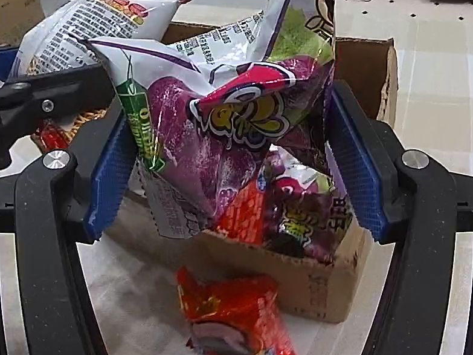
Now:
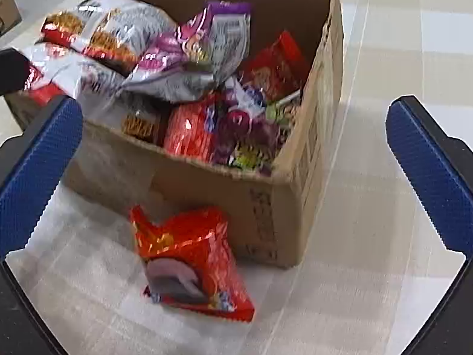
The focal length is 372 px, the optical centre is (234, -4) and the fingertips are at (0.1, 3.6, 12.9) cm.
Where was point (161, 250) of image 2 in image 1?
[207, 314]
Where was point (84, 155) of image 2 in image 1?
[126, 211]
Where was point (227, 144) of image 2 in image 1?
[274, 206]
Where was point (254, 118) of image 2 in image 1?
[306, 188]
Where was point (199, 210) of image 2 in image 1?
[249, 278]
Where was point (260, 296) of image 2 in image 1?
[304, 349]
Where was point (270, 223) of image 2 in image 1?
[325, 297]
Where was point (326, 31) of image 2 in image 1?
[385, 91]
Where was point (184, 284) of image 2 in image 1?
[230, 343]
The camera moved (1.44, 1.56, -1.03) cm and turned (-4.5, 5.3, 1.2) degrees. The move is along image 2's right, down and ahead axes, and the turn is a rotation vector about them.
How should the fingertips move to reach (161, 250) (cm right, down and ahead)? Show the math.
In image 1: (207, 314)
Lens distortion: too large to triangulate
Estimated depth ≈ 15.0 cm
Right of the camera ≈ -3.6 cm
Down from the camera ≈ 12.6 cm
From the fingertips = (right, down, depth) − fingertips = (-3.6, 12.6, 15.0) − (0.1, 3.6, 12.9) = (-3.7, 9.0, 2.1) cm
Would the fingertips close on that exact spot? no
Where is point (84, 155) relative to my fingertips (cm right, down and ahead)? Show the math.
In image 1: (126, 211)
Lens distortion: too large to triangulate
Estimated depth ≈ 18.6 cm
Right of the camera ≈ -8.5 cm
Down from the camera ≈ 9.1 cm
From the fingertips = (right, down, depth) − fingertips = (-8.5, 9.1, 18.6) − (0.1, 3.6, 12.9) = (-8.6, 5.5, 5.7) cm
Would the fingertips close on that exact spot? no
